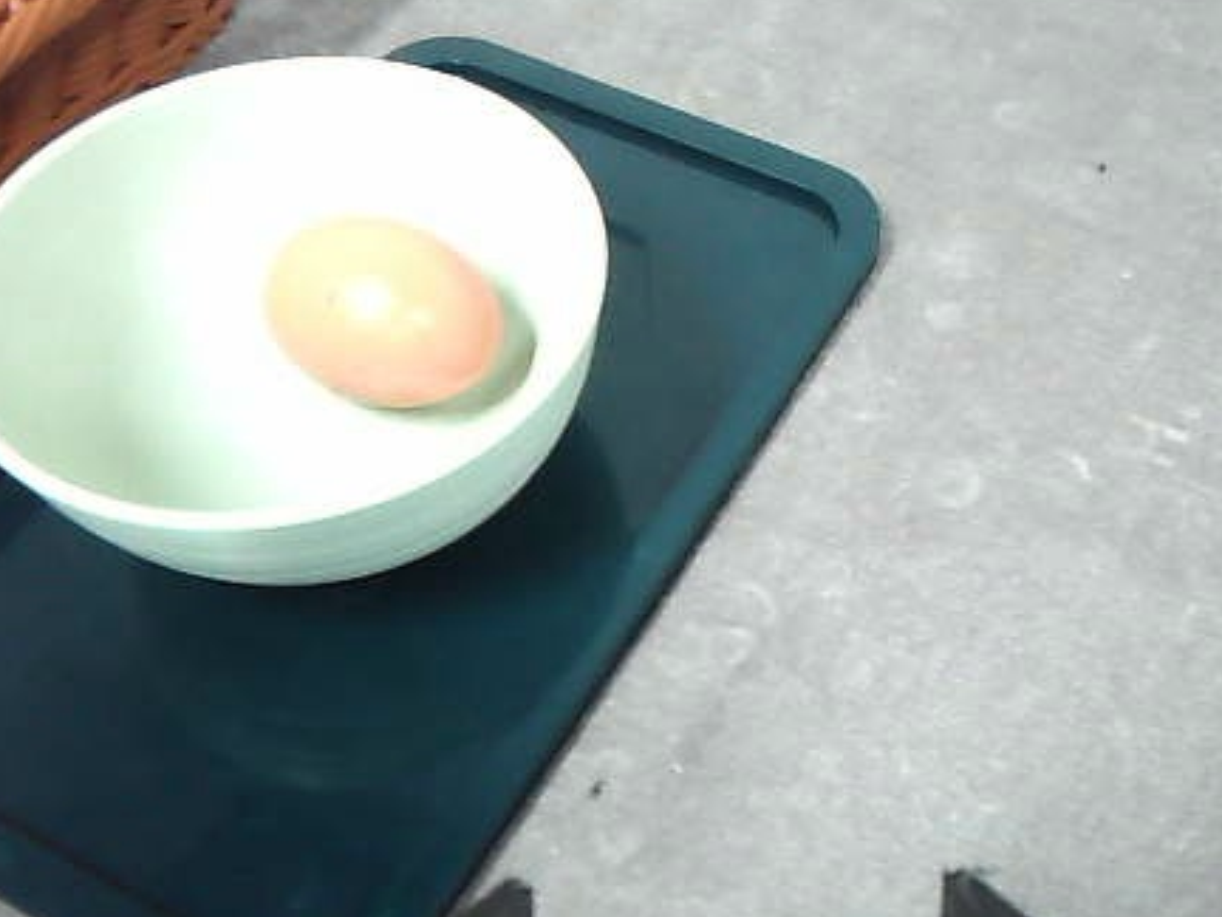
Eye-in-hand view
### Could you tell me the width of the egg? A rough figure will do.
51 mm.

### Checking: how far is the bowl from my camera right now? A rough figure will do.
283 mm.

